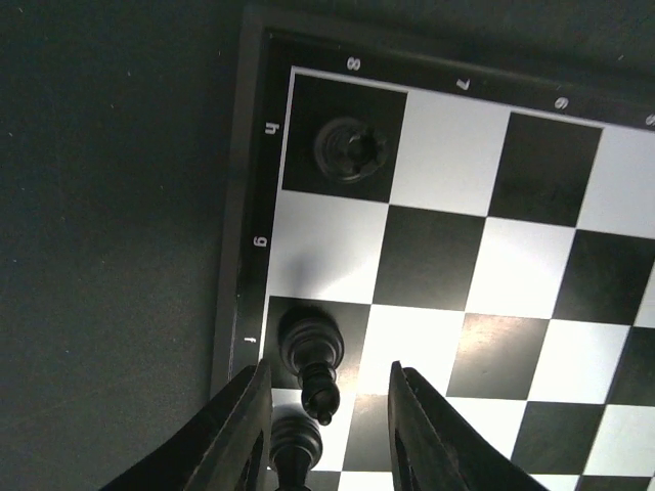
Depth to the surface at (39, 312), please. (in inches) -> Roughly 5 inches
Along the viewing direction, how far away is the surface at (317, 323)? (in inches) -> Roughly 5 inches
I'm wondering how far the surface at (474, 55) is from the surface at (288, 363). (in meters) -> Roughly 0.10 meters
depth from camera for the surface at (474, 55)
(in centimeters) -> Roughly 11 centimeters
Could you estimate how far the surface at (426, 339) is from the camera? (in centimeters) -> Roughly 13 centimeters
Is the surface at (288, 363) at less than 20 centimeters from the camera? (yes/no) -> Yes
